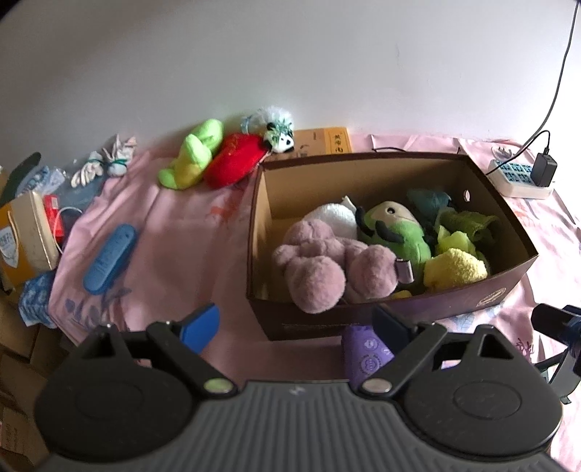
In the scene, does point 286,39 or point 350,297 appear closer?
point 350,297

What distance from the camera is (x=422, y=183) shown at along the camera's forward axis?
0.38 m

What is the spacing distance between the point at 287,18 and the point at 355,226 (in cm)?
43.6

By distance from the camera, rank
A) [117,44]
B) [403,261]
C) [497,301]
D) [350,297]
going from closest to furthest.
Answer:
[403,261], [350,297], [497,301], [117,44]

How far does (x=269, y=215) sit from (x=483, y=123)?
60.4cm

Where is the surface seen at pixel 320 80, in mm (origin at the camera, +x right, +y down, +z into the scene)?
(43, -344, 502)

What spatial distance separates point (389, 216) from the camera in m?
0.31

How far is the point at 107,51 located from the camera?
390mm

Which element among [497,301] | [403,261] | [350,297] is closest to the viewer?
[403,261]

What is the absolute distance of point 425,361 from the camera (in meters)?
0.07

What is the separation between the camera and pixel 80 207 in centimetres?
49.1

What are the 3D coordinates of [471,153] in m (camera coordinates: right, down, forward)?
(0.411, -0.212, 0.528)

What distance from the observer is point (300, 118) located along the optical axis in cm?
57.5

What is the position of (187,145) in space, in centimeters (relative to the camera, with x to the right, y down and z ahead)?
(-21.0, -17.8, 44.9)

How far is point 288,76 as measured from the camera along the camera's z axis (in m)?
0.50

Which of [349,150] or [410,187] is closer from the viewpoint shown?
[410,187]

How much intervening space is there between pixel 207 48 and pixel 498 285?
0.64m

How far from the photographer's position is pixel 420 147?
54.7 cm

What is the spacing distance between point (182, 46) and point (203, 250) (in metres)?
0.44

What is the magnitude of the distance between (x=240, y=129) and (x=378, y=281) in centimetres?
53.2

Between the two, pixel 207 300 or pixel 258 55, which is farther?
pixel 258 55

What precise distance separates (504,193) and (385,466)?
1.889 ft

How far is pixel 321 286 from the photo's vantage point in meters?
0.18
